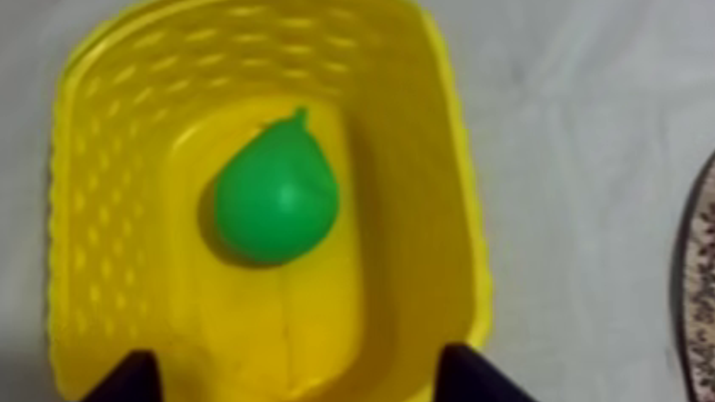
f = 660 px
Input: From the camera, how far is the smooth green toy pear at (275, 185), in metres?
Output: 0.335 metres.
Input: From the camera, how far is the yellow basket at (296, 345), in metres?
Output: 0.378 metres.
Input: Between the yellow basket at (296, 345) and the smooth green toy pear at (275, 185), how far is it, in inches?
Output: 3.9 inches.
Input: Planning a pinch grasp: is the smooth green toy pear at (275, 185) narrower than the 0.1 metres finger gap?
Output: Yes.
